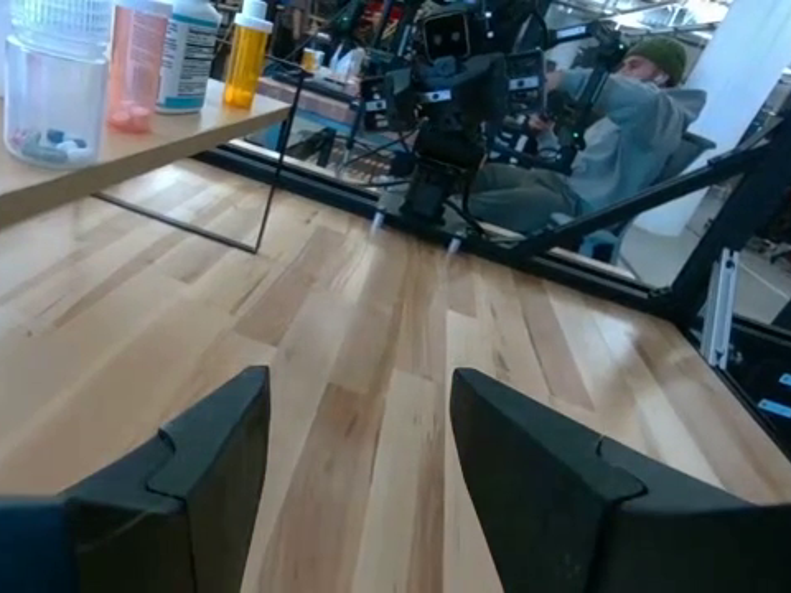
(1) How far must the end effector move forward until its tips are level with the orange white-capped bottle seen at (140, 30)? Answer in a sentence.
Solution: Projected onto the approach axis, the distance from the fingertips to the orange white-capped bottle seen at (140, 30) comes to 17.7 centimetres.
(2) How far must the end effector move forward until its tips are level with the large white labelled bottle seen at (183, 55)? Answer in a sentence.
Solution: Projected onto the approach axis, the distance from the fingertips to the large white labelled bottle seen at (183, 55) comes to 24.1 centimetres.
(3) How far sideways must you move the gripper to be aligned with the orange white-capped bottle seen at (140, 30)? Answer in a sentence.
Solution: The lateral offset of the orange white-capped bottle seen at (140, 30) from the gripper fingertips is 9.5 centimetres to the left.
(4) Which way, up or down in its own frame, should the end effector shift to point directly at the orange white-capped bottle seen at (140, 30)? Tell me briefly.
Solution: Move up.
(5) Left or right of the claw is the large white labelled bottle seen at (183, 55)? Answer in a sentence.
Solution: Relative to the gripper, the large white labelled bottle seen at (183, 55) is on the left.
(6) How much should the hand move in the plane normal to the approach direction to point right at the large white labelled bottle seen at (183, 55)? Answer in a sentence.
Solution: It's 9.1 centimetres to the left and 8.4 centimetres up in the gripper's frame.
